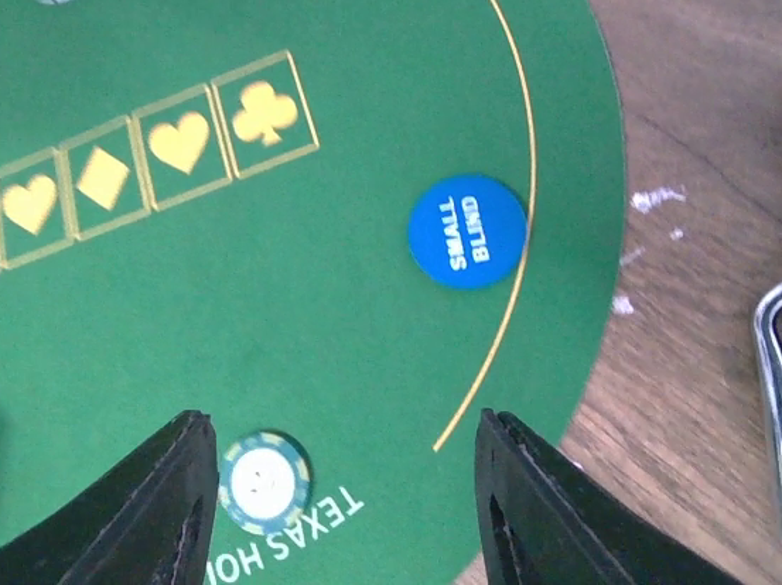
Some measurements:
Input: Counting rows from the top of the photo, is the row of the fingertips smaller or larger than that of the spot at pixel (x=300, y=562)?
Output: smaller
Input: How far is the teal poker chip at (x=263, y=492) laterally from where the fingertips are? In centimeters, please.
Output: 3 centimeters to the left
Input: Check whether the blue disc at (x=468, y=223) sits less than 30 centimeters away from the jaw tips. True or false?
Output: true
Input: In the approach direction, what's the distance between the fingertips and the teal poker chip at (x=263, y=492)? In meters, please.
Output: 0.09 meters
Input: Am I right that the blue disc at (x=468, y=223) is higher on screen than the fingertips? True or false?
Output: true
